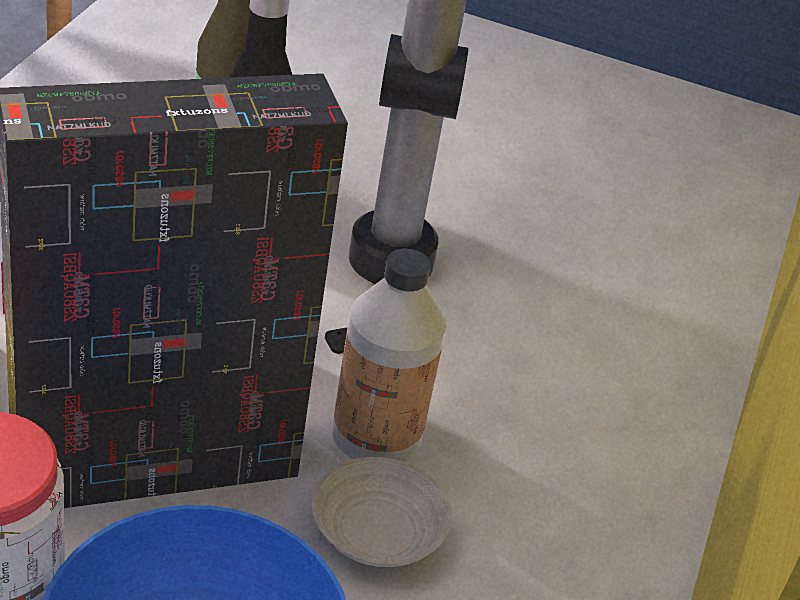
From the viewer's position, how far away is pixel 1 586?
2.726 ft

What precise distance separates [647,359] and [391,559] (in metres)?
0.321

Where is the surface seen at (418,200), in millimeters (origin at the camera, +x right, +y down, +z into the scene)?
(15, -81, 1180)

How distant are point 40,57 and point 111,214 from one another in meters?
0.629

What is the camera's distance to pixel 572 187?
137.2cm

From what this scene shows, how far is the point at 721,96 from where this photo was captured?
1.542m

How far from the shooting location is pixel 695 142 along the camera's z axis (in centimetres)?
146.4

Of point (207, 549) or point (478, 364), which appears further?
point (478, 364)

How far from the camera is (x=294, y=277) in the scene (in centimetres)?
91.5

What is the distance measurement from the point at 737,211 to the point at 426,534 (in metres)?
0.540

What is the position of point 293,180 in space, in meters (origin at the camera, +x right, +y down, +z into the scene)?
(-0.063, -0.071, 0.864)

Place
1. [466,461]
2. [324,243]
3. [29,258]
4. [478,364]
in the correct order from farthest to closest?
[478,364] > [466,461] > [324,243] > [29,258]

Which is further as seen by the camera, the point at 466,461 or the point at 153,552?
the point at 466,461

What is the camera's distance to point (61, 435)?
94.3 centimetres

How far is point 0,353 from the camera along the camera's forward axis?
1.095 meters

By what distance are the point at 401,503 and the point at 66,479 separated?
23.2 cm

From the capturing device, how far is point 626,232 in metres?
1.329
